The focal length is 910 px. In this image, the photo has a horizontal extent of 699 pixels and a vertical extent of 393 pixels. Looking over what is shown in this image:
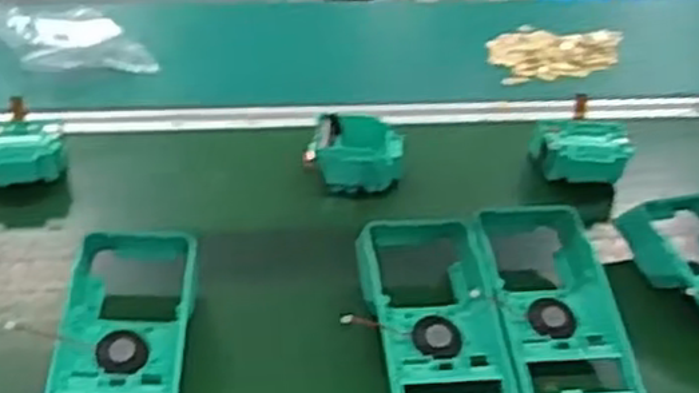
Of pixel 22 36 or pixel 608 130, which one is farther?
pixel 22 36

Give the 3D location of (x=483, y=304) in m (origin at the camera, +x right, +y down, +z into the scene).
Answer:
(0.093, 0.075, 0.638)

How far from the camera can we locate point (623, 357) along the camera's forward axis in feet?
2.04

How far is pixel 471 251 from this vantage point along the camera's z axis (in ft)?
2.20

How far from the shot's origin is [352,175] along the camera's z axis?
0.80m

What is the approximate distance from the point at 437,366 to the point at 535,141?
32.8 cm

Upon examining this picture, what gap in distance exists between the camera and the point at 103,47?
0.97 metres

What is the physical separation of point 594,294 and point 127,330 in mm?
331

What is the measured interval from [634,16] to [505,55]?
0.67m

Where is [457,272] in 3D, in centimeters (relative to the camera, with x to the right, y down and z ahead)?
(8.2, 5.8, 69.9)

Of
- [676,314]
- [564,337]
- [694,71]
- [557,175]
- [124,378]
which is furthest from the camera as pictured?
[694,71]

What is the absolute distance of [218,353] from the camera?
2.059 feet

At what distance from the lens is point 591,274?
677 mm

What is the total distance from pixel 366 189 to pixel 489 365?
0.811ft

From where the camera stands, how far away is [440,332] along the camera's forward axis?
24.75 inches

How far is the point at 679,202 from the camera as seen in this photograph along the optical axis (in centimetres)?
76.0

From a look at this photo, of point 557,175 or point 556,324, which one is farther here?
point 557,175

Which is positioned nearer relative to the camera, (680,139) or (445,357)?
(445,357)

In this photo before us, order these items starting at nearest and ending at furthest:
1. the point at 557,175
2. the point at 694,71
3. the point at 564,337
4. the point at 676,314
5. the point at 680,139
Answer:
the point at 564,337 < the point at 676,314 < the point at 557,175 < the point at 694,71 < the point at 680,139

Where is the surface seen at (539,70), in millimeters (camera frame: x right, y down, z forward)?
(215, -143, 1053)

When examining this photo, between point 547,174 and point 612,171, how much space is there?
5.7 centimetres

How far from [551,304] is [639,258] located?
0.10 metres

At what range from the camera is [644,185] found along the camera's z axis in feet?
6.17
